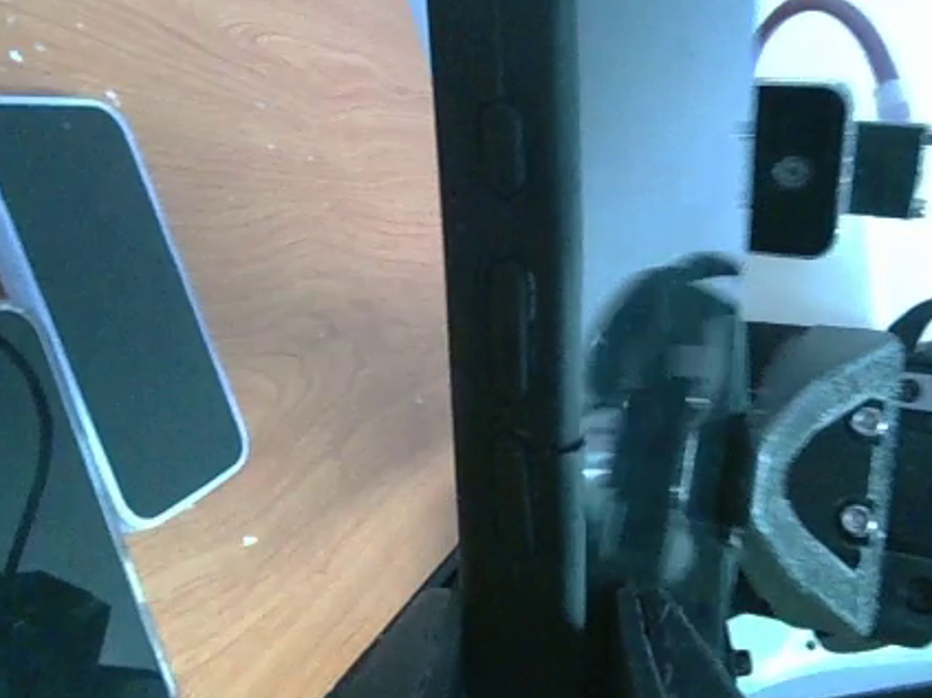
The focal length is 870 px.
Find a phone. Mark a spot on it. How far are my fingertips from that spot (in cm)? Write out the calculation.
Where the fingertips would meet: pixel (540, 641), depth ≈ 9.5 cm
Phone: pixel (47, 168), depth ≈ 28.8 cm
Ahead = object depth - fingertip depth = 28.8 - 9.5 = 19.3 cm
Right of the fingertips ≈ -16.3 cm
Down from the fingertips ≈ -8.8 cm
Distance = √(ahead² + right² + down²) = √(19.3² + (-16.3)² + (-8.8)²) = 26.8 cm
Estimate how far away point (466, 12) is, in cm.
6.8
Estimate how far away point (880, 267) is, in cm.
72.6
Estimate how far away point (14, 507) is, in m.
0.244
